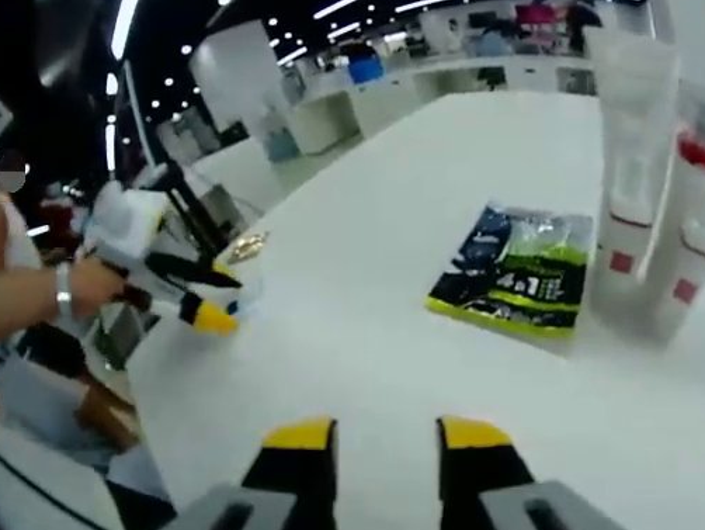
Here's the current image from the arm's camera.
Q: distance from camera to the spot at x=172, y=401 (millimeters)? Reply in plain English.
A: The spot at x=172, y=401 sits about 253mm away.
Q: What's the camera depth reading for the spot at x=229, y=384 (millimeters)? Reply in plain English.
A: I'd estimate 242mm.
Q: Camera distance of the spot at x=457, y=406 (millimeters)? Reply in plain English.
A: 156mm.
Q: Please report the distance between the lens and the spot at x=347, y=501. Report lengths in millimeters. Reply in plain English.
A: Its depth is about 133mm.
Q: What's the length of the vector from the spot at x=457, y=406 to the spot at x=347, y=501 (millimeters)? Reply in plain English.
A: Looks like 90mm.
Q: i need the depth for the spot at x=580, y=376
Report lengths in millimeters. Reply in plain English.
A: 132mm, roughly.
